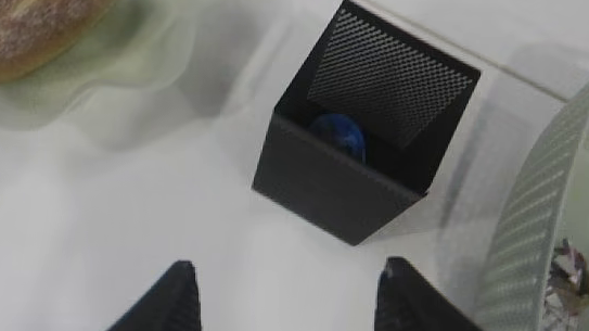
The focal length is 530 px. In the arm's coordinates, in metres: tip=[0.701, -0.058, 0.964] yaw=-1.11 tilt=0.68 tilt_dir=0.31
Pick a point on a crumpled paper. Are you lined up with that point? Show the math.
Crumpled paper: pixel (567, 288)
Spot straight below the gripper: (242, 287)
Error right in the image: about 0.180 m
Error up in the image: about -0.001 m
Image right, in the arm's axes = (cos(yaw), sin(yaw)) = (cos(-1.11), sin(-1.11)) = (0.445, -0.896)
Image up, in the arm's axes = (-sin(yaw), cos(yaw)) = (0.896, 0.445)
Move = error right * image right + error up * image up = 0.180 * (0.445, -0.896) + (-0.001) * (0.896, 0.445) = (0.079, -0.162) m
Goal = tip + move = (0.701, -0.058) + (0.079, -0.162) = (0.780, -0.220) m
Distance to move = sqrt(0.079^2 + (-0.162)^2) = 0.180 m
Lined up (within 0.02 m)? 0.180 >= 0.02, so no
